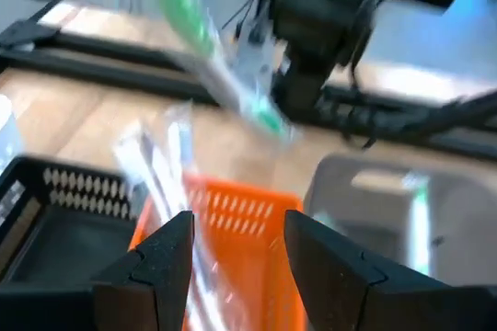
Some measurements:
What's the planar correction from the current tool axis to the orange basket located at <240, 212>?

right 14 millimetres, down 59 millimetres

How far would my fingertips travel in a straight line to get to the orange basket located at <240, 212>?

around 130 millimetres

